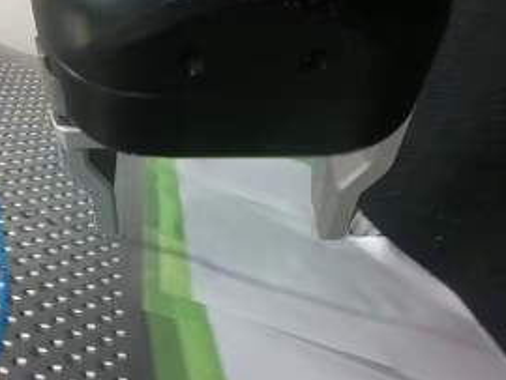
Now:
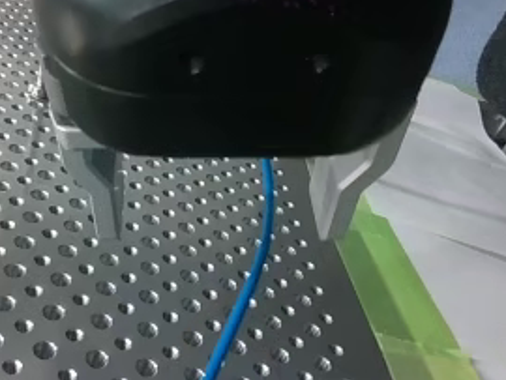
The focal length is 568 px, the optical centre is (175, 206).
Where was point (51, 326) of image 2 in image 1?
out of view
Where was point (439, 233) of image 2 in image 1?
[254, 318]
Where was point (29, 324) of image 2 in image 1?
out of view
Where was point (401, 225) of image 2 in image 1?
[220, 312]
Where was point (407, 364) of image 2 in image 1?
out of view
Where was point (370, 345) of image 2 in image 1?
out of view
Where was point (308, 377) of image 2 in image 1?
out of view
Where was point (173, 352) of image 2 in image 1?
out of view
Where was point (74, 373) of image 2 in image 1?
out of view
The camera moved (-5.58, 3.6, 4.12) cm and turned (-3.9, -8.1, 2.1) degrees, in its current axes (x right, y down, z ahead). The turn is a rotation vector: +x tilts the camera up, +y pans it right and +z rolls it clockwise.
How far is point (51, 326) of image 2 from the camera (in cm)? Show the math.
Match in image 1: out of view, so can't triangulate
Depth by eye ≈ 22.6 cm
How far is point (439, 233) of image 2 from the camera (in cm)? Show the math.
Match in image 1: (254, 318)
Lens distortion: small
Corrected for the turn = (254, 318) rotated by (3.9, 8.1, -2.1) degrees = (340, 277)
Parallax in x = 340 - 439 = -99 px
Pixels from centre = 340 - 175 = 165 px
Depth = (focal length * move right - pixels from centre * move ahead) / parallax = (568 * (-5.58) - 165 * 4.12) / (-99) = (-3169.44 - 679.8) / (-99) = -3849.24 / (-99) = 38.9 cm
